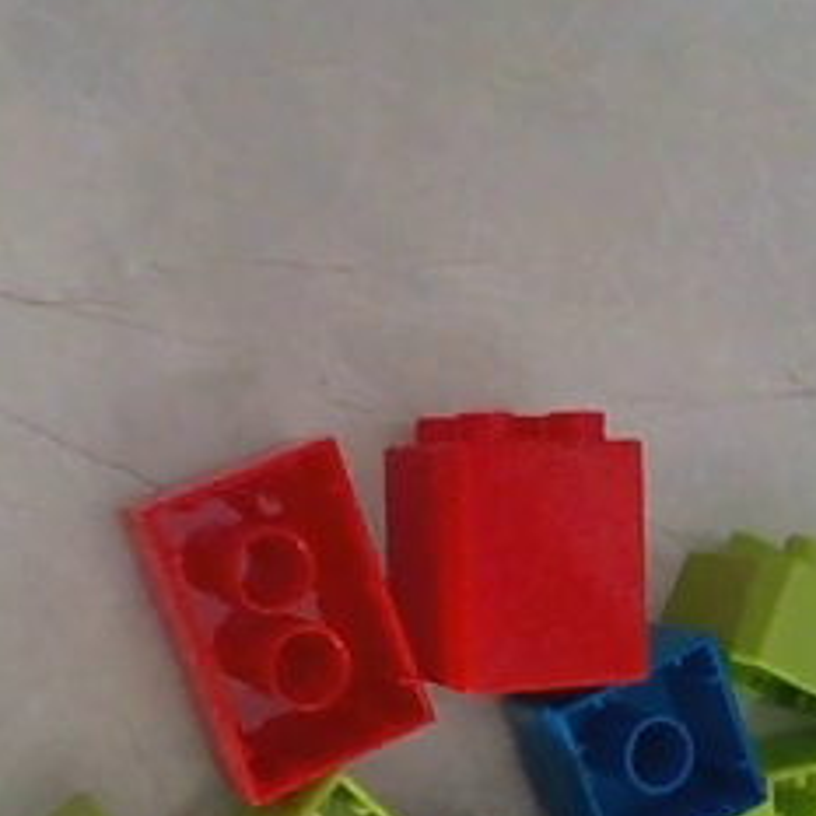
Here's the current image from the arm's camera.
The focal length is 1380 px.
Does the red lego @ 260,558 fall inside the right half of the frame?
no
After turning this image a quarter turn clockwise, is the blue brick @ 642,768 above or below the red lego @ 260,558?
below
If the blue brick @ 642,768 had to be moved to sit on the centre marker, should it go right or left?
left
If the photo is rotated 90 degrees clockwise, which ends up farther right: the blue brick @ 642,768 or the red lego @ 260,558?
the red lego
